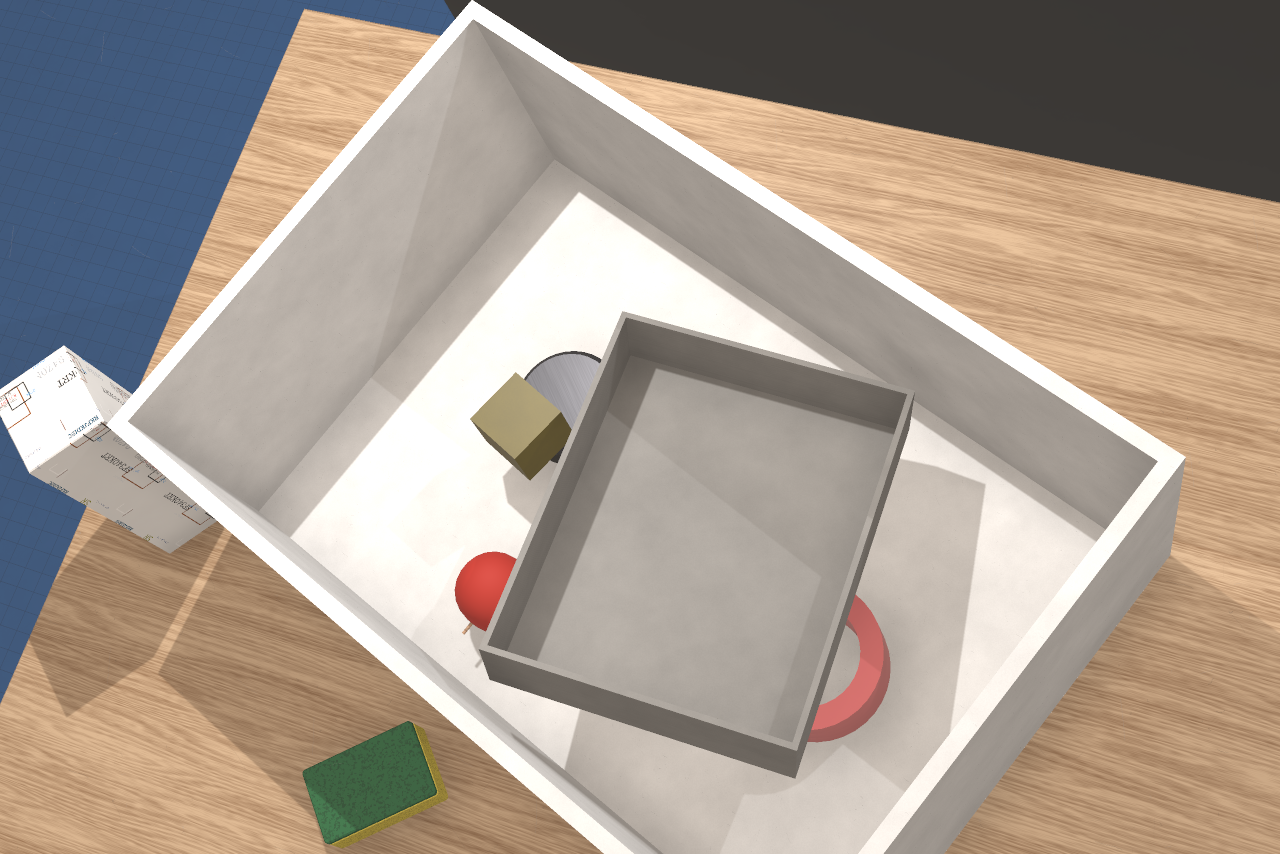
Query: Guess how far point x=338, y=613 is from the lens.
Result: approximately 3.8 feet
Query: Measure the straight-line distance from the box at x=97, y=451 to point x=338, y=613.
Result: approximately 0.8 feet
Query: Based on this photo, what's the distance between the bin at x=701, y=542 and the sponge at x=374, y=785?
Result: approximately 1.0 feet
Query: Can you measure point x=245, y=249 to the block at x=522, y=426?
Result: approximately 1.2 feet
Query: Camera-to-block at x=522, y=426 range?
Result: approximately 4.4 feet
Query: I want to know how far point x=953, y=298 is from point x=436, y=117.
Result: approximately 1.4 feet
